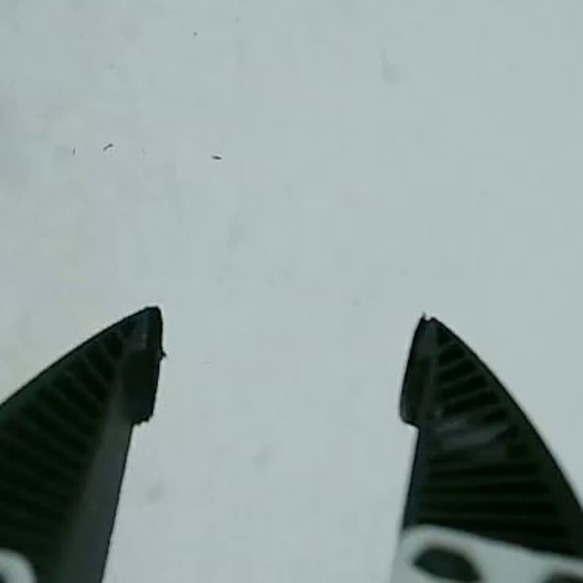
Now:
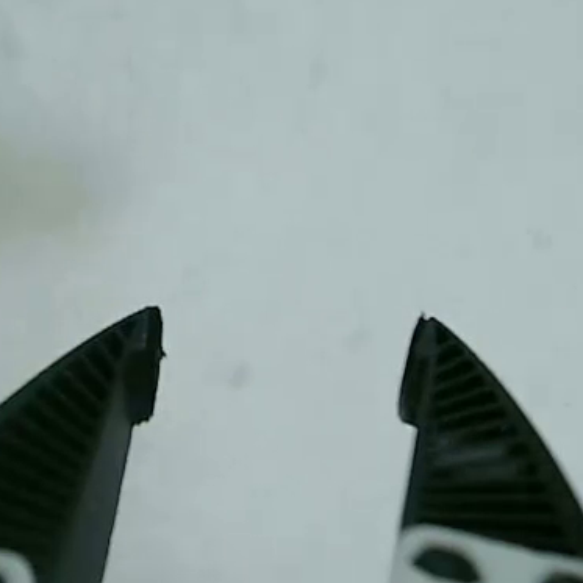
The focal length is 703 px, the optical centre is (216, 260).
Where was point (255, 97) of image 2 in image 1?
[181, 254]
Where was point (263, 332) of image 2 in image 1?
[176, 456]
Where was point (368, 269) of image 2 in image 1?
[270, 402]
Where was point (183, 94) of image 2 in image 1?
[120, 250]
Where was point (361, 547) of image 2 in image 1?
out of view
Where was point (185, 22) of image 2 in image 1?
[126, 192]
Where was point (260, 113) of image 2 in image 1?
[184, 267]
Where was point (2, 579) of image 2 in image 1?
on the gripper
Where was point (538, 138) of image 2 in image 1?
[416, 293]
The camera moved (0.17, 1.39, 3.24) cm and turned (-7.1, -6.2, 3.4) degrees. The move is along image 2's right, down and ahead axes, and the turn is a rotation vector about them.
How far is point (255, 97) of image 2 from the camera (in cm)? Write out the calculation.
Same point in image 1: (181, 254)
Lens distortion: small
With the camera's turn undone = (181, 254) rotated by (7.1, 6.2, -3.4) degrees = (254, 166)
Parallax in y = 166 - 97 = 69 px
Pixels from centre = 166 - 260 = -94 px
Depth = (focal length · move down - pixels from centre · move ahead) / parallax = (703 · 1.39 - (-94) · 3.24) / 69 = (977.17 - (-304.56)) / 69 = 1281.73 / 69 = 18.6 cm
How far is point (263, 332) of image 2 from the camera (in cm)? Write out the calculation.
Same point in image 1: (176, 456)
Lens distortion: small
With the camera's turn undone = (176, 456) rotated by (7.1, 6.2, -3.4) degrees = (261, 365)
Parallax in y = 365 - 332 = 33 px
Pixels from centre = 365 - 260 = 105 px
Depth = (focal length · move down - pixels from centre · move ahead) / parallax = (703 · 1.39 - 105 · 3.24) / 33 = (977.17 - 340.2) / 33 = 636.97 / 33 = 19.3 cm
